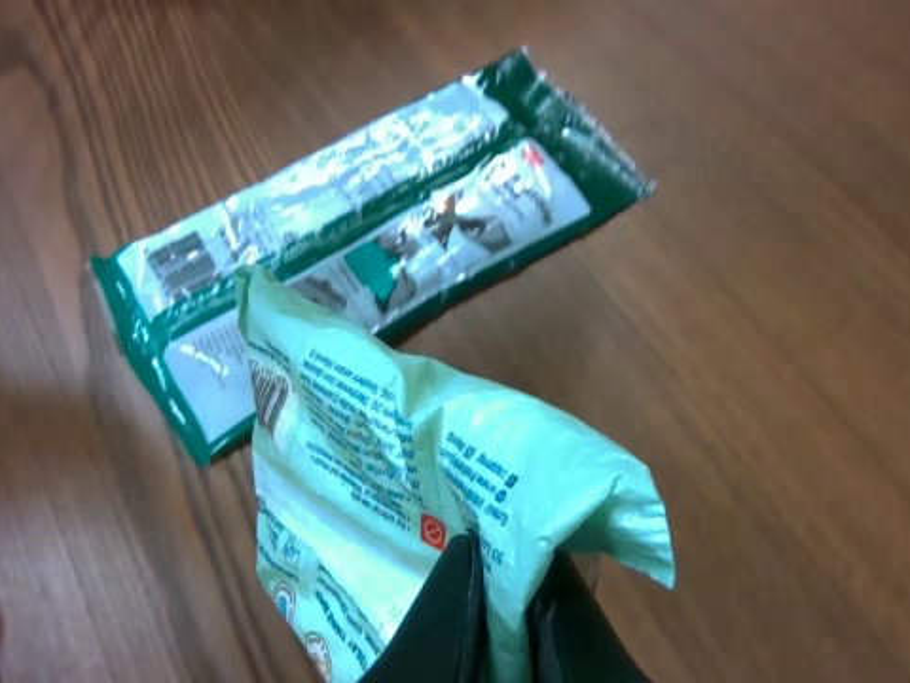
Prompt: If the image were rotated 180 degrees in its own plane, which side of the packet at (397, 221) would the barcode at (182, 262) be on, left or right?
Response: right

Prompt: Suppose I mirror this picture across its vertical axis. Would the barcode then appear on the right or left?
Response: right

